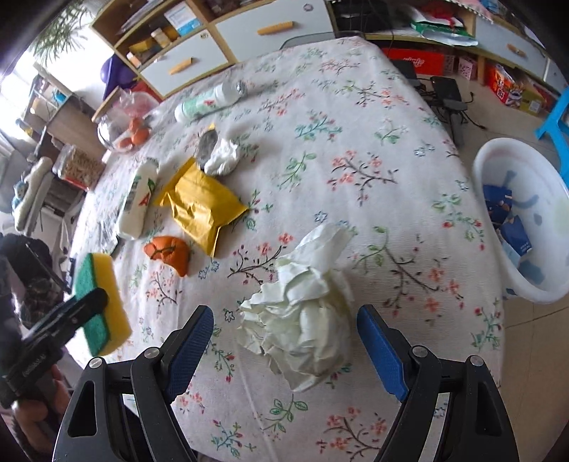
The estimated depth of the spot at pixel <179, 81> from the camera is 632 millimeters.
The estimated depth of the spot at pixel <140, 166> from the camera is 236 millimeters.
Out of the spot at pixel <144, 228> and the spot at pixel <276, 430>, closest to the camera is the spot at pixel <276, 430>.
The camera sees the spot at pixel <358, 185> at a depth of 161 millimeters.
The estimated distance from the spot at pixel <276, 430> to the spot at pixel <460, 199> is 225 millimeters.
